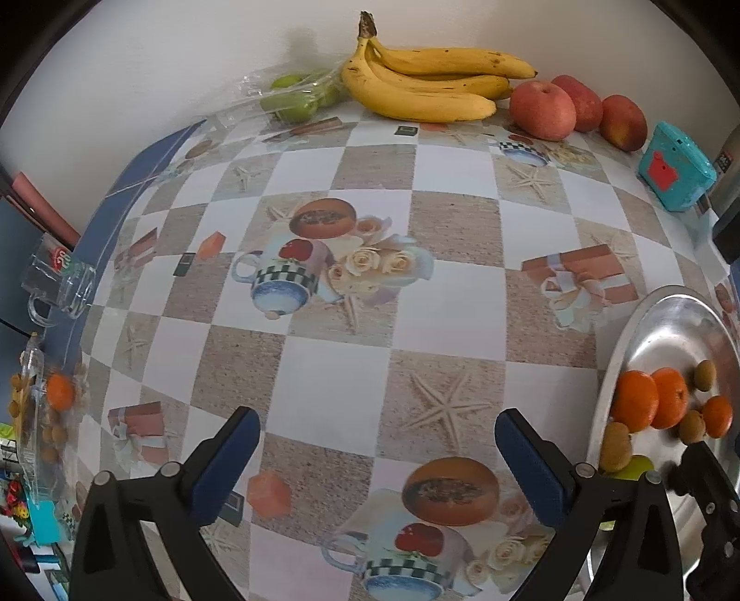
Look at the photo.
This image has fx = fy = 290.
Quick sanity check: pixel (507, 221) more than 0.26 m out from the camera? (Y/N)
N
